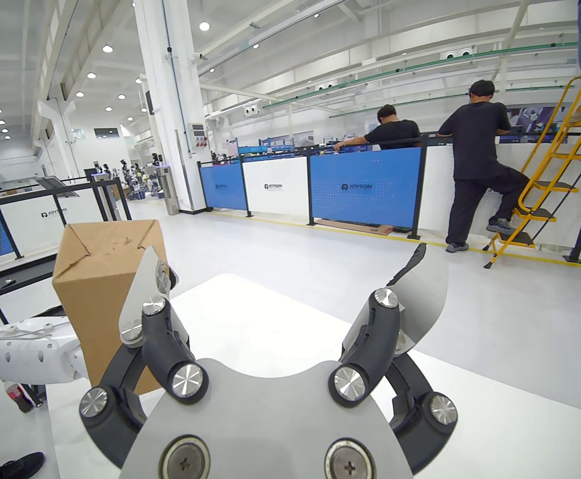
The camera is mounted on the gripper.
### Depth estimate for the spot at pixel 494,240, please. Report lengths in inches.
79.2

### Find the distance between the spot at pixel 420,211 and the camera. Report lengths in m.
2.490

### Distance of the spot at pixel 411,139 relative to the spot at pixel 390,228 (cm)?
113.2

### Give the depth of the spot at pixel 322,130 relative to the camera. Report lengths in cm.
581.6

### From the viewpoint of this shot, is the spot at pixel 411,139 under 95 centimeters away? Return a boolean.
False

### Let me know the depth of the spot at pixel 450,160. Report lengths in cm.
213.6

